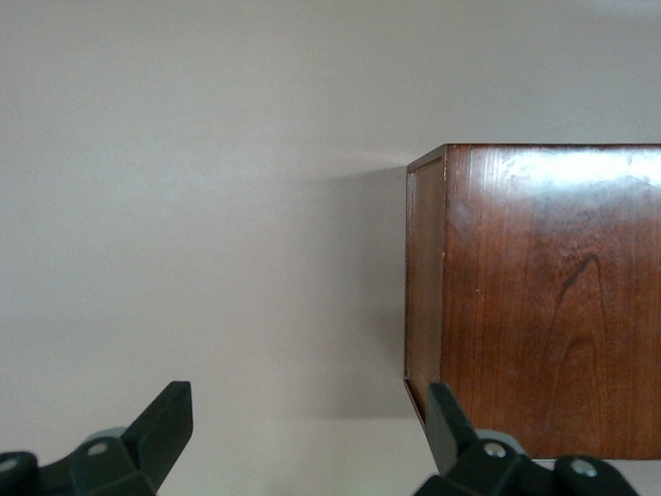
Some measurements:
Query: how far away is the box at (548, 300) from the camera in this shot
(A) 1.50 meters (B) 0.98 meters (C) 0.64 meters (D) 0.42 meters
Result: D
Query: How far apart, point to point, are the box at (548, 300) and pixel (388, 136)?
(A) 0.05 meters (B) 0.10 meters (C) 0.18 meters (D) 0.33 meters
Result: D
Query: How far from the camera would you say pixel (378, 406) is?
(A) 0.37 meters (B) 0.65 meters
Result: B
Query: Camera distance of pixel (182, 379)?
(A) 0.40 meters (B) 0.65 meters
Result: B
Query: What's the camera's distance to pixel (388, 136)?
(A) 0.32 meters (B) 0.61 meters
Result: B
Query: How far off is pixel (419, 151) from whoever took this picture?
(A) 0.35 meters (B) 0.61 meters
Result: B
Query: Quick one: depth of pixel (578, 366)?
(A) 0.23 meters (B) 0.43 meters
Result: B
